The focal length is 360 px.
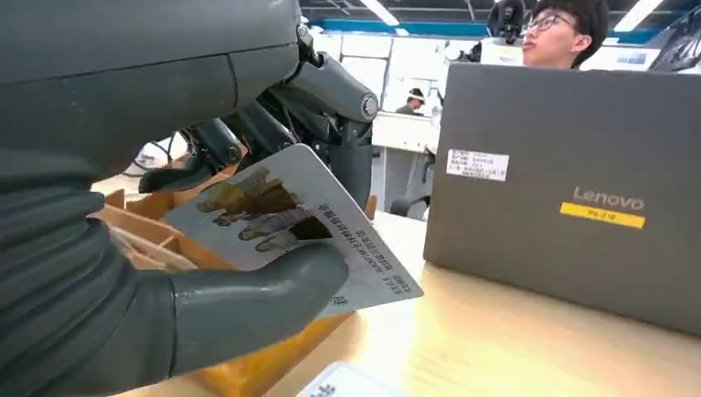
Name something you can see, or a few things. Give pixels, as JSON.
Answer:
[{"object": "printed card", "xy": [289, 222]}, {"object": "sensor", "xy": [344, 385]}]

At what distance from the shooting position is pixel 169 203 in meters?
0.339

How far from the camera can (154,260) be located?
22.2cm
